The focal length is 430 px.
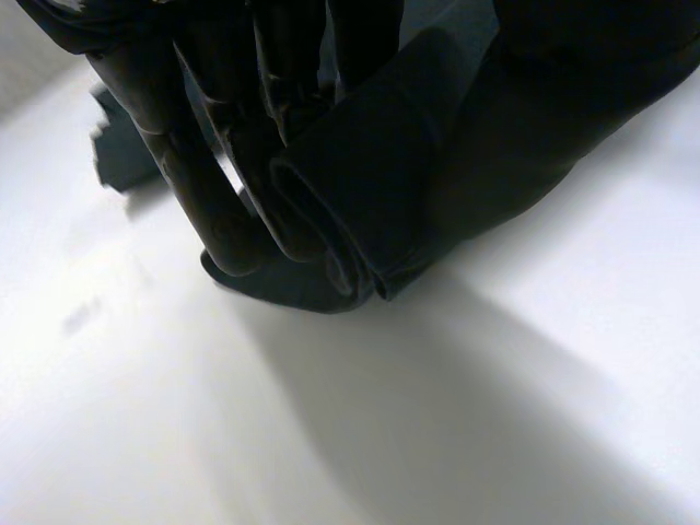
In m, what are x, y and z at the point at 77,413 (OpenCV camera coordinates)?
(-0.146, 0.079, 0.227)

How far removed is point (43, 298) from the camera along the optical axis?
0.291 metres

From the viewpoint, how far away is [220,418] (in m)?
0.201

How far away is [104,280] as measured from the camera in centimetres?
27.7

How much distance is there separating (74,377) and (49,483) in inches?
2.13

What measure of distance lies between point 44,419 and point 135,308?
0.242 feet

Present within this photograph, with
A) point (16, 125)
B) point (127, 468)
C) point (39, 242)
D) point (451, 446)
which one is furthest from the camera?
point (16, 125)

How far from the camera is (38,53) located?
624 mm

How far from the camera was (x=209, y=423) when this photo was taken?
0.659 ft

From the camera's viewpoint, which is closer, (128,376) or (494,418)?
(494,418)

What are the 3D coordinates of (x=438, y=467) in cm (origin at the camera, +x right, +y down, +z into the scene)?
(3.3, 7.6, 16.2)

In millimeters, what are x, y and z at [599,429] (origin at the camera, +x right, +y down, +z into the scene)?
(89, 59, 153)

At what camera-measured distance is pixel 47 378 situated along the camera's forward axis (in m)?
0.247

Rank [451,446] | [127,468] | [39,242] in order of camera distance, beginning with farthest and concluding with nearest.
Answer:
[39,242] > [127,468] > [451,446]

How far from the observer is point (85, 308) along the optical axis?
0.268 metres

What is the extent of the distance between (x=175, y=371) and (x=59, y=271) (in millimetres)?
150

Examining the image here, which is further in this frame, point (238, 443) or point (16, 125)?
point (16, 125)

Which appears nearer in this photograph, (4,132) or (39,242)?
(39,242)

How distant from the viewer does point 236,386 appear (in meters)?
0.207

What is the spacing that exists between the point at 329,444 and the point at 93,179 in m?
0.326

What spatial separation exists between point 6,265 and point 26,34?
0.463 metres

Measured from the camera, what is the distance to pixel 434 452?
0.165 meters

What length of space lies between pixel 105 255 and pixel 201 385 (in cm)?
14.0
